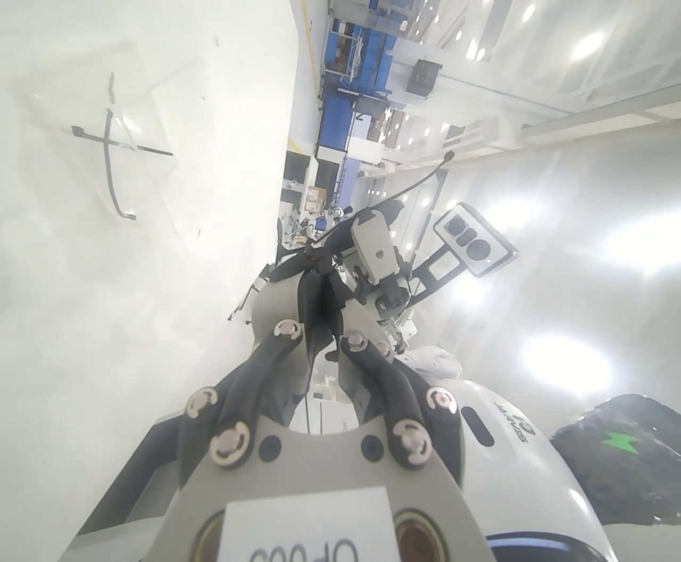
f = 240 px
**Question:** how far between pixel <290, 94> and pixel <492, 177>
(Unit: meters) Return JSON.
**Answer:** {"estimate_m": 5.750}

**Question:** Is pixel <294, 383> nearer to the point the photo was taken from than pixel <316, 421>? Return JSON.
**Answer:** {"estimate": true}

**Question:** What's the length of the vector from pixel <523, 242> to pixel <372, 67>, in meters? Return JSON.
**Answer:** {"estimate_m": 4.236}

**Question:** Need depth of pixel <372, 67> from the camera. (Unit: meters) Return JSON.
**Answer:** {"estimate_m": 4.420}

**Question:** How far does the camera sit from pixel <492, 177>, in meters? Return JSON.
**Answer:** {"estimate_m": 4.896}

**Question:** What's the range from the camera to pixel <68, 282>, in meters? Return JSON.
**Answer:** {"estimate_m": 0.152}

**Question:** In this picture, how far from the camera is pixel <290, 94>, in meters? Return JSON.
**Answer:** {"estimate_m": 0.624}

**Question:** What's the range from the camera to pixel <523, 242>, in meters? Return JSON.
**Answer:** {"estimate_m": 4.241}

